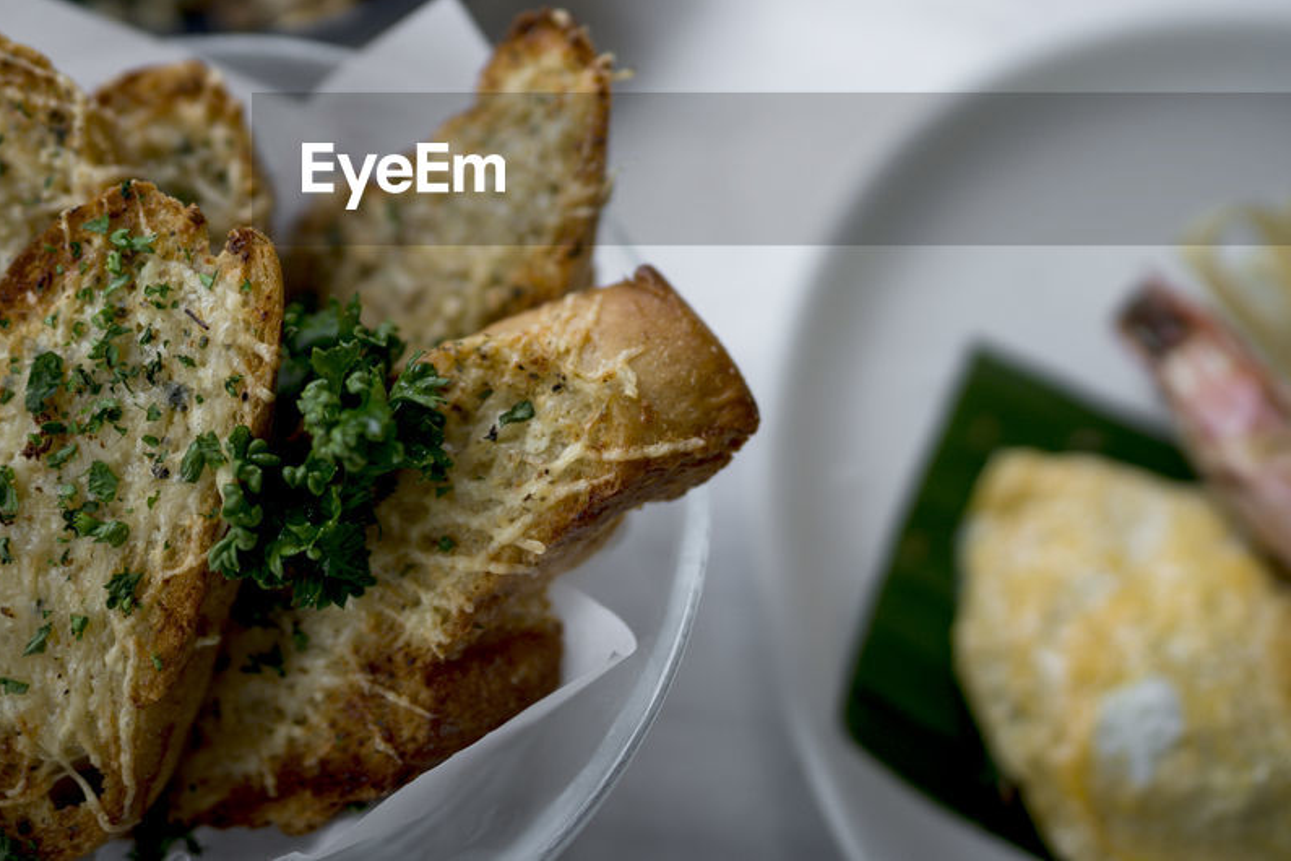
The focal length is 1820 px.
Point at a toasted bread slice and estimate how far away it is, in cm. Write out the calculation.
Pixel: (75, 514)
Edges: (7, 832), (145, 184)
Size in pixels = sqrt((145 - 7)**2 + (832 - 184)**2) = 663 px
Real size ~ 8.9 cm
Distance from the camera = focal length * real size / size in pixels = 1820 * 8.9 / 663 = 24.4 cm
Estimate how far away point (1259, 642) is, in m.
0.331
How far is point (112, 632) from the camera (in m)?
0.243
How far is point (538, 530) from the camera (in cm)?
24.2
